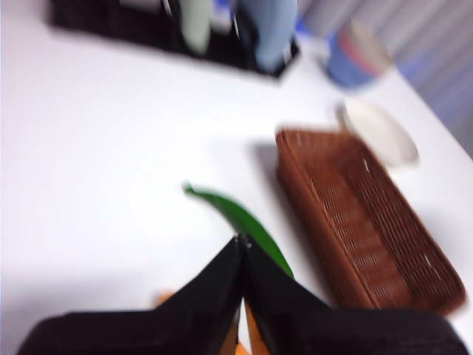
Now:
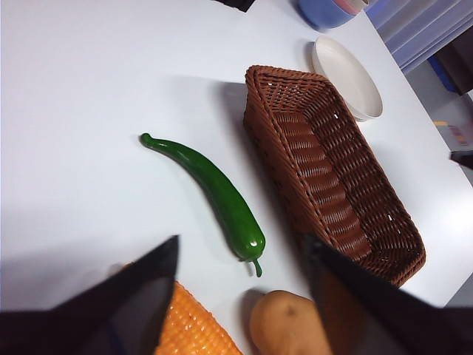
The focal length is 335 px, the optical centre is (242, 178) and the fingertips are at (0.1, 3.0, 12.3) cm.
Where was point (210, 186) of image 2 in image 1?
[244, 230]
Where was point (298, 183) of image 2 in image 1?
[327, 228]
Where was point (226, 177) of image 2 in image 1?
[259, 222]
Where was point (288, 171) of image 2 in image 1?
[318, 218]
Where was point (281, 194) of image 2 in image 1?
[313, 238]
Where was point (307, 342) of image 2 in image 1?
out of view
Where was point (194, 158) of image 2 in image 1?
[230, 207]
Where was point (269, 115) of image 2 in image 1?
[298, 168]
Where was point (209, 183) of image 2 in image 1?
[243, 227]
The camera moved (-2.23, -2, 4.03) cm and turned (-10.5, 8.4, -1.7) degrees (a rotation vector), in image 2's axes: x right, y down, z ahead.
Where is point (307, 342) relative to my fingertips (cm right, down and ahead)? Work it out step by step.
Match in image 1: out of view, so can't triangulate
Depth ≈ 26.6 cm
Right of the camera = (x − centre x) × depth ÷ focal length = (307 − 242) × 26.6 ÷ 335 = 5.2 cm
Down from the camera = (y − centre y) × depth ÷ focal length = (342 − 178) × 26.6 ÷ 335 = 13.0 cm
From the fingertips = (right, down, depth) − fingertips = (5.2, 13.0, 26.6) − (0.1, 3.0, 12.3) = (5.1, 10.0, 14.3) cm
If I closed now, would that point be between the fingertips? no
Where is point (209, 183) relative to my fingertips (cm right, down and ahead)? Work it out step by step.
Match in image 1: (243, 227)
Lens distortion: small
With the camera's turn undone = (243, 227) rotated by (10.5, -8.4, 1.7) degrees = (193, 165)
Parallax in y = 165 − 183 = -18 px
Pixels from centre = 165 − 178 = -13 px
Depth = (focal length × move down − pixels from centre × move ahead) ÷ parallax = (335 × (-2) − (-13) × 4.03) ÷ (-18) = (-670 − (-52.39)) ÷ (-18) = -617.61 ÷ (-18) = 34.3 cm
Right of the camera = (x − centre x) × depth ÷ focal length = (209 − 242) × 34.3 ÷ 335 = -3.4 cm
Down from the camera = (y − centre y) × depth ÷ focal length = (183 − 178) × 34.3 ÷ 335 = 0.5 cm
From the fingertips = (right, down, depth) − fingertips = (-3.4, 0.5, 34.3) − (0.1, 3.0, 12.3) = (-3.5, -2.5, 22.0) cm
If I closed now, would that point be between the fingertips? no
